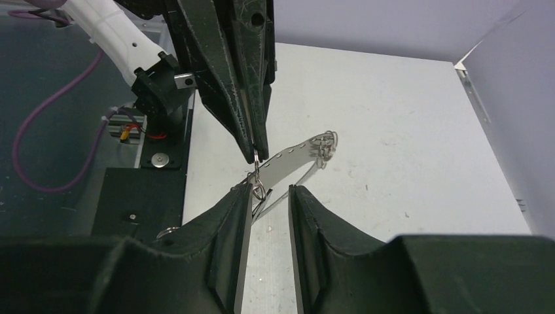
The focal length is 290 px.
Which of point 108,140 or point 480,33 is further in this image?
point 480,33

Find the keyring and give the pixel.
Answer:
(294, 154)

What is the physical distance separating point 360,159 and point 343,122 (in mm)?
96

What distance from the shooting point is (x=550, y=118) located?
604mm

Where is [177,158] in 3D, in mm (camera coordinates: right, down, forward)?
(-178, 4, 514)

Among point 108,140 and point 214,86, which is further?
point 108,140

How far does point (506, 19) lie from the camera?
705 millimetres

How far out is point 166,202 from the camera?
1.564 feet

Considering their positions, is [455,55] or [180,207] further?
[455,55]

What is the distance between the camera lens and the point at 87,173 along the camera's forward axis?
1.567 ft

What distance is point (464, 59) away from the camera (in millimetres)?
829

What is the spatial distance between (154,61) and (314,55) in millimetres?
426

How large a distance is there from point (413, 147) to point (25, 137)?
0.761m

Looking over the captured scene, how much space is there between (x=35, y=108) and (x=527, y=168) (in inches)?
40.85

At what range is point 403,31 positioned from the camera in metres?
0.739

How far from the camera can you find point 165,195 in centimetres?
48.1

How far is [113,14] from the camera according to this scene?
0.398 metres

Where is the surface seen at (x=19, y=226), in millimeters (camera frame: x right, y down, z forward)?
(-386, 106, 422)
